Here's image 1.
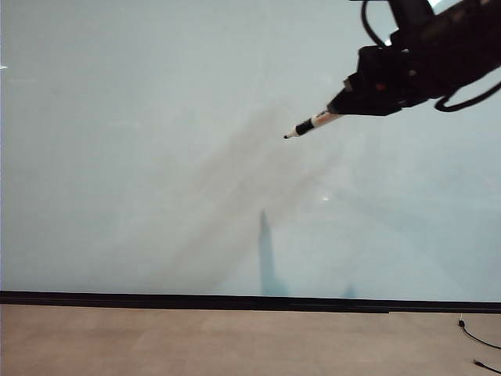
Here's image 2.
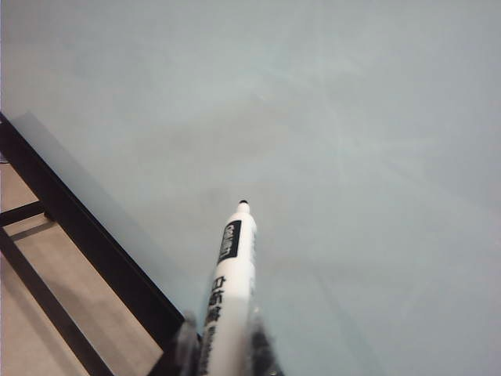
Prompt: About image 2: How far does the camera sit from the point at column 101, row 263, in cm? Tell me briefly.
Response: Depth: 40.6cm.

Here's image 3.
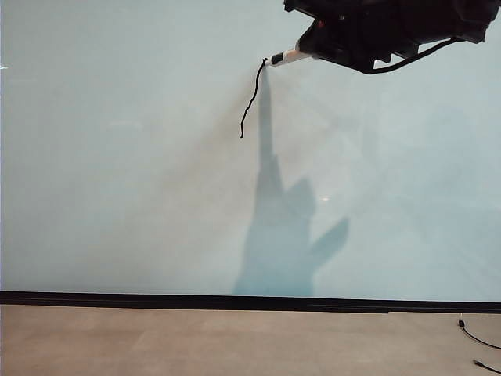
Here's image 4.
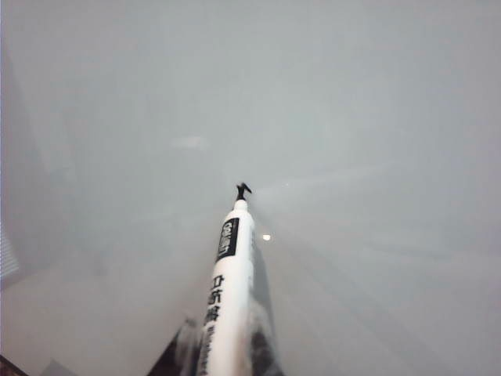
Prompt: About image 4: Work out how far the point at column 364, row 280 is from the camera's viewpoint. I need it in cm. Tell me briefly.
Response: Maybe 17.1cm.

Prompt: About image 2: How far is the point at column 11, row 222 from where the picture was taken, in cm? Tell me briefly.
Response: 57.6cm or so.

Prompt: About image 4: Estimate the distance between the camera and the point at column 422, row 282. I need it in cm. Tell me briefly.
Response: Somewhere near 15.9cm.

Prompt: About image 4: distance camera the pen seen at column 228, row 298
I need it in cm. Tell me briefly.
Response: 10.3cm or so.

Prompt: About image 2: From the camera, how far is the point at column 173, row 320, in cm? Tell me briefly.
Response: Approximately 37.1cm.

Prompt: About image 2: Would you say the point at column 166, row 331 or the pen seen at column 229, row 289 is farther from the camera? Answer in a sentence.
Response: The more distant is the point at column 166, row 331.

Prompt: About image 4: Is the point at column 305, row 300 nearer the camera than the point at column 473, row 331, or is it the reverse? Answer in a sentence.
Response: The point at column 473, row 331 sits closer.

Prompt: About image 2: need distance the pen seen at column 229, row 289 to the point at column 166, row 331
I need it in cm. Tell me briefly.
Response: Close to 29.4cm.

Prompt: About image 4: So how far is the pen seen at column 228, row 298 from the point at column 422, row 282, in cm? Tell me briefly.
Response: Roughly 10.0cm.

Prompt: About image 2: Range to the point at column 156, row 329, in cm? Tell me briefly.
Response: Looks like 36.4cm.

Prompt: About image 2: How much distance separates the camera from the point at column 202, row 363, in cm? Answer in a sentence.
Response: I'd estimate 8.2cm.

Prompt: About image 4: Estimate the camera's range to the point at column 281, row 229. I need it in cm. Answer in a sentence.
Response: I'd say 19.0cm.

